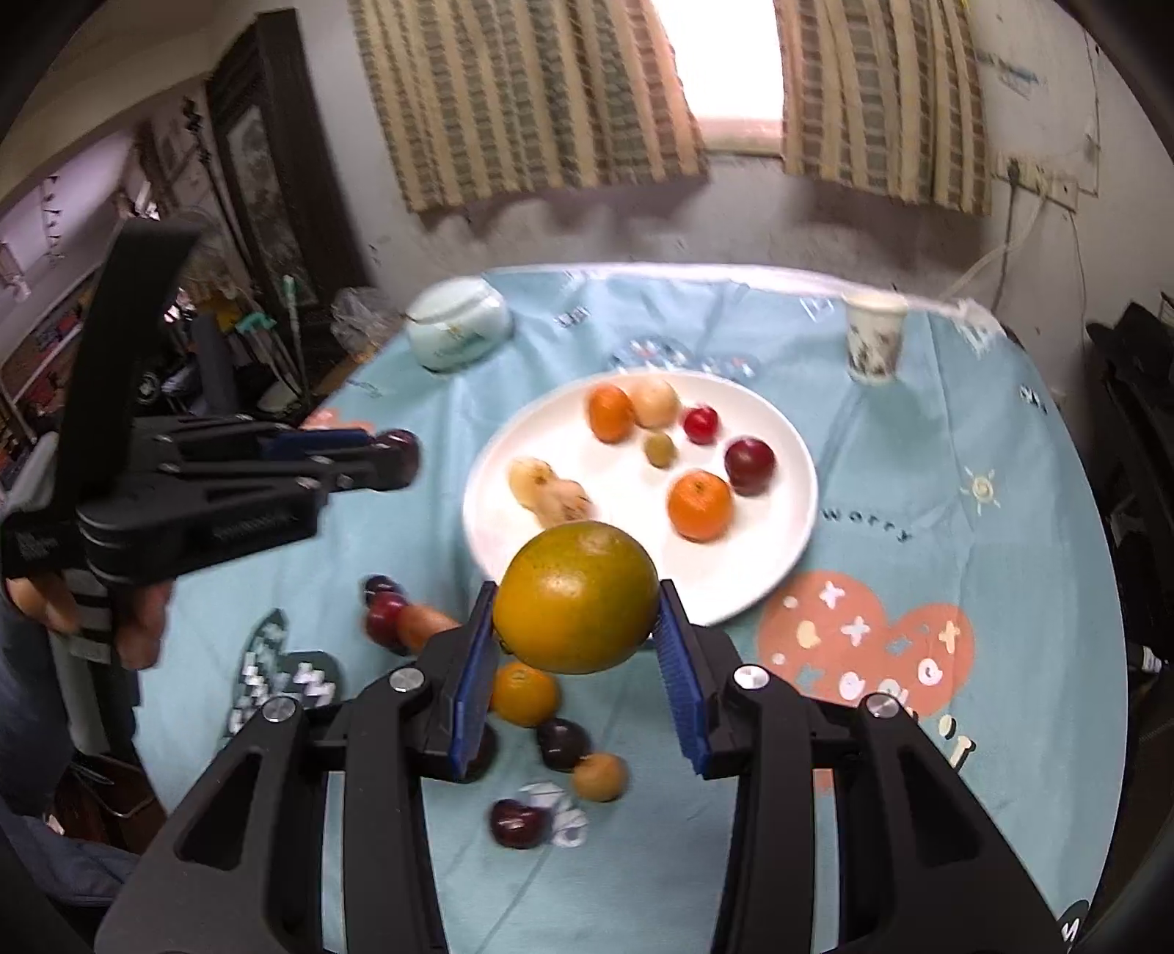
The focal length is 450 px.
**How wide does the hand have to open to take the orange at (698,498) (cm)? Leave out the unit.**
4

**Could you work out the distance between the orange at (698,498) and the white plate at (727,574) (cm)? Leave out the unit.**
5

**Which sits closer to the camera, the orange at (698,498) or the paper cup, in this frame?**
orange

